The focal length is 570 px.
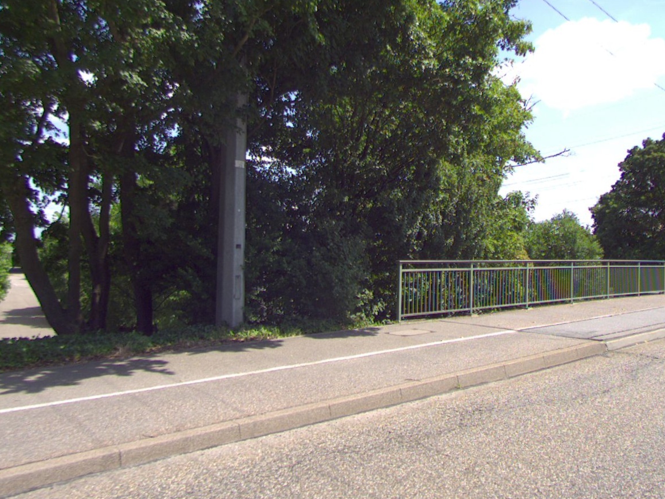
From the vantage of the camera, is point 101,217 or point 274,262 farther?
point 101,217

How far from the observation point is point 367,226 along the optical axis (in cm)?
1212

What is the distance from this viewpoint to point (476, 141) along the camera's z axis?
19.4m

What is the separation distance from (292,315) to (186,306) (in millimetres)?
2006

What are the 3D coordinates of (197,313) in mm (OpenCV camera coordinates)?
(-2631, 1210, 11080)

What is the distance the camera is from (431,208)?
1312 cm

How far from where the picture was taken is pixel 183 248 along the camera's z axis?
10492 mm

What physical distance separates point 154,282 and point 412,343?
532 cm

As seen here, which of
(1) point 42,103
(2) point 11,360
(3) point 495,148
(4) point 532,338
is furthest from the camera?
(3) point 495,148

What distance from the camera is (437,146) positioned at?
12333 millimetres

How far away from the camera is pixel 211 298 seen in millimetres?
10658

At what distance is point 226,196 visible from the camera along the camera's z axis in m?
10.0

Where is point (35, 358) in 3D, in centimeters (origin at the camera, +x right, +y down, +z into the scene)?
(-374, 131, 711)

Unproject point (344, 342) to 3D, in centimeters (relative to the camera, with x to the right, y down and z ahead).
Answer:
(18, 138, 872)

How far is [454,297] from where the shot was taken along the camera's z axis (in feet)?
43.0

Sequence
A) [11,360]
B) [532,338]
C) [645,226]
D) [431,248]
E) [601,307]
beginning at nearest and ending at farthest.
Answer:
[11,360], [532,338], [431,248], [601,307], [645,226]

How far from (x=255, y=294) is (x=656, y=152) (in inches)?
1617

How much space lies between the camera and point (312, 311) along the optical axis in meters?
10.9

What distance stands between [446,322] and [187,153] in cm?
759

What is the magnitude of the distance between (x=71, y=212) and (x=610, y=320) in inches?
427

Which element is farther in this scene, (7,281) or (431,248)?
(7,281)

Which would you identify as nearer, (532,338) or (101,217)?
(532,338)

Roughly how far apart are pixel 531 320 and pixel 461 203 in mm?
2971
